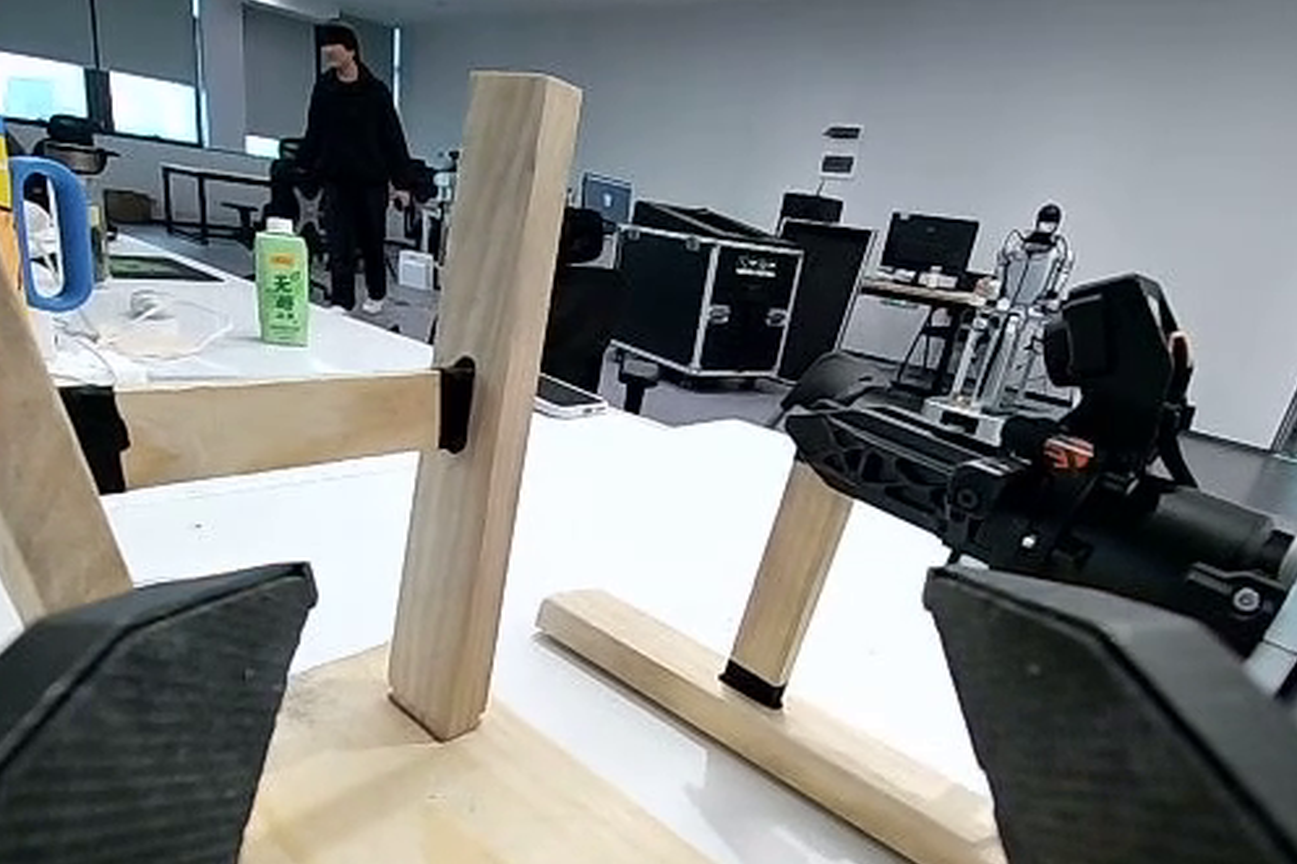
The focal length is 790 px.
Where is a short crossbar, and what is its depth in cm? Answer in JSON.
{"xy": [789, 586], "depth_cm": 30.9}
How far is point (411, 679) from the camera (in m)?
0.276
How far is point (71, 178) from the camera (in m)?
0.536
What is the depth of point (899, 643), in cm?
42.8
